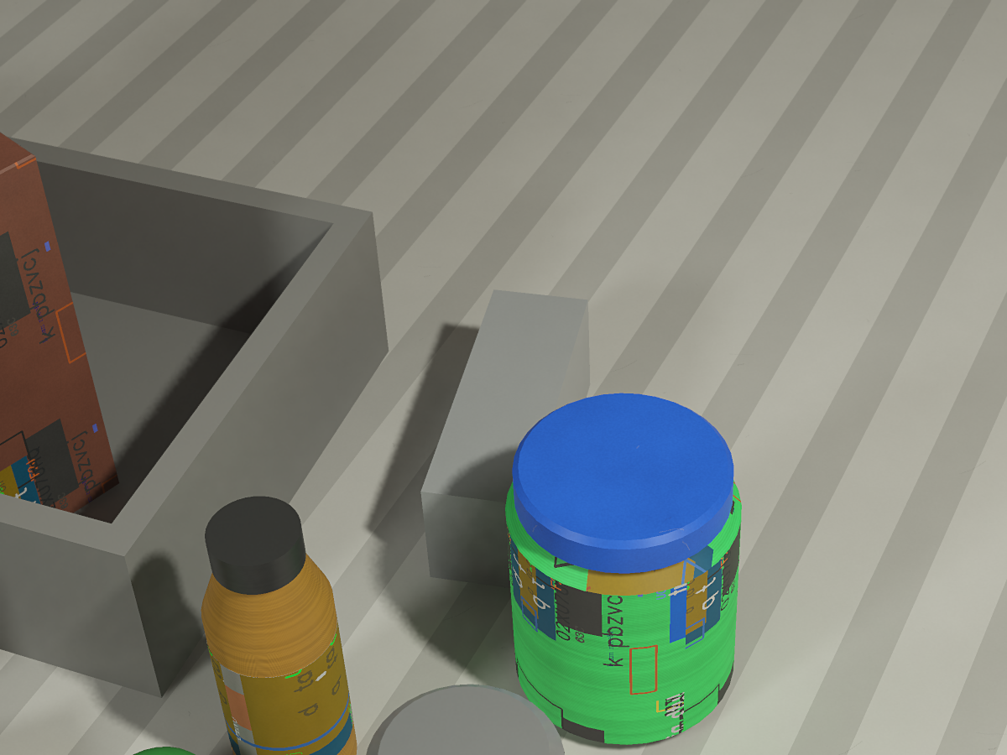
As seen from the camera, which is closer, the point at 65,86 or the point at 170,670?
the point at 170,670

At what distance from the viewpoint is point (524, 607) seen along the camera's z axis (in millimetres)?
640

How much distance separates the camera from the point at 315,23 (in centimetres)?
102.9

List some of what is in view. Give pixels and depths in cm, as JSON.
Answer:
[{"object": "block", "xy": [490, 424], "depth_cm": 72.2}, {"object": "bottle", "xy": [273, 635], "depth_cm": 60.0}]

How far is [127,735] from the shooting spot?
0.68 m

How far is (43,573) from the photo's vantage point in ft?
2.19

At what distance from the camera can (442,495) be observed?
2.282 ft

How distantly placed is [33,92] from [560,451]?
48.0 centimetres

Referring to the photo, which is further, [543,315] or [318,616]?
[543,315]

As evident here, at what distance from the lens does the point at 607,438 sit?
2.072 ft

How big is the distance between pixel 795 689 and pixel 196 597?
21.9cm

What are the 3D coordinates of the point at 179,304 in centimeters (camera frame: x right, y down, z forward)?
(-14.2, -3.2, 84.0)

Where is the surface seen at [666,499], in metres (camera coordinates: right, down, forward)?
(0.052, 0.039, 0.609)

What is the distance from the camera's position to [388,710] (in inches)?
26.81

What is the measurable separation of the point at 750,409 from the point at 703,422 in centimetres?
15.7

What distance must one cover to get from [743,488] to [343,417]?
0.17 metres

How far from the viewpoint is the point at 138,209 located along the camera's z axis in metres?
0.81

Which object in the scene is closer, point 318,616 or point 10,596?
point 318,616
